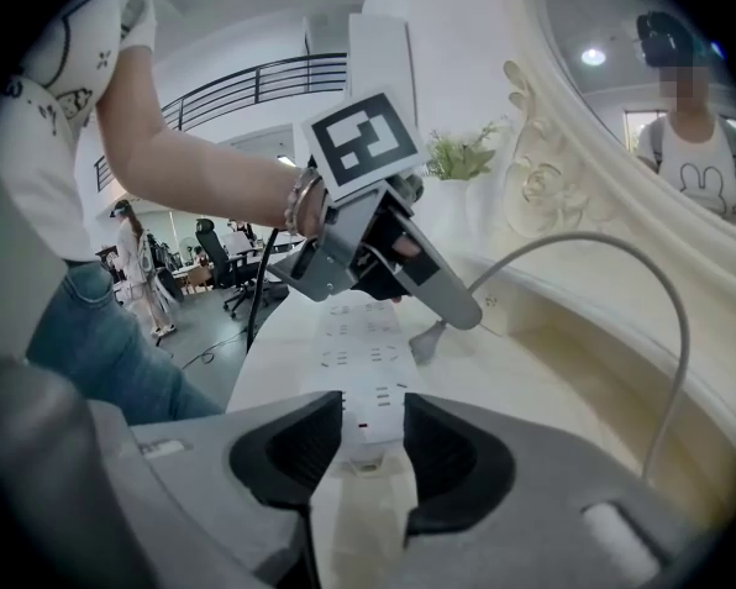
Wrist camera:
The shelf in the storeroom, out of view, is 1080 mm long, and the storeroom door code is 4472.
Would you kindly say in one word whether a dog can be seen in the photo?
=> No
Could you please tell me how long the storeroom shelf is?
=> 1080 mm
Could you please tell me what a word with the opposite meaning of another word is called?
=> An antonym
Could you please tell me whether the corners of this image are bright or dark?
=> The corners of the image are dark.
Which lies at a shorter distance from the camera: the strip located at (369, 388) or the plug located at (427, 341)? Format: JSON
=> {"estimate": "strip"}
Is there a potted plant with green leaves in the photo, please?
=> Yes, there is a plant with green leaves in a white pot.
